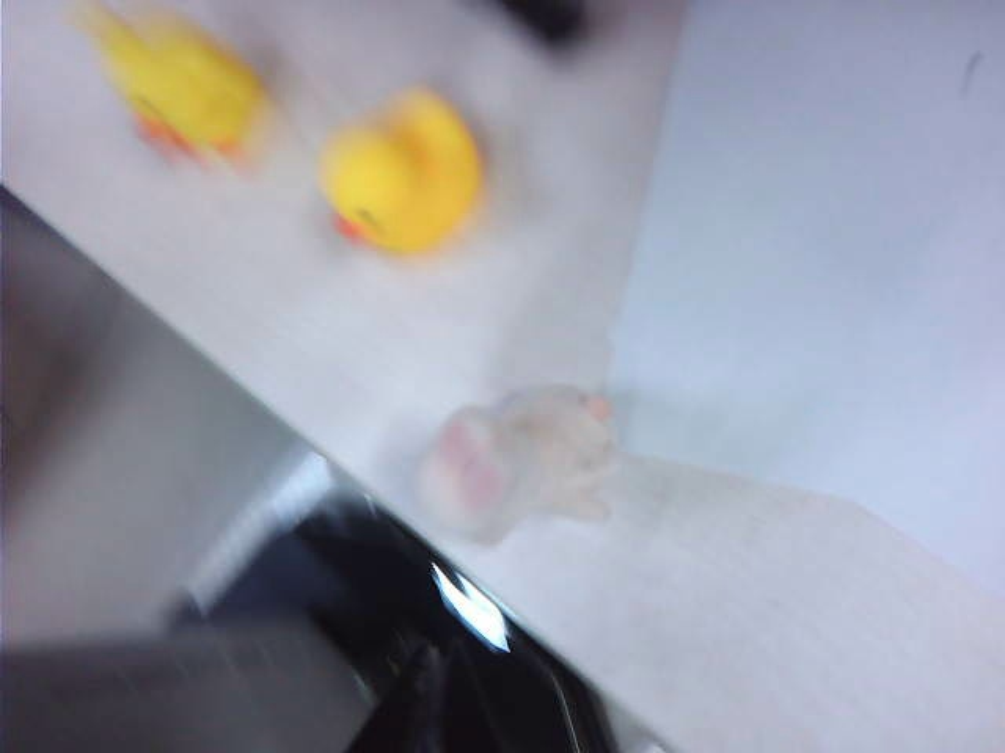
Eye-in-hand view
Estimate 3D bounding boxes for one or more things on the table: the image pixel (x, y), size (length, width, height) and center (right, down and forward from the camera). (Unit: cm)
yellow chick toy: [401, 181], [4.9, 3.4, 4.1], [-2.7, -5.9, 21.6] cm
yellow chick toy: [187, 93], [3.7, 3.0, 5.1], [-10.0, -9.4, 23.6] cm

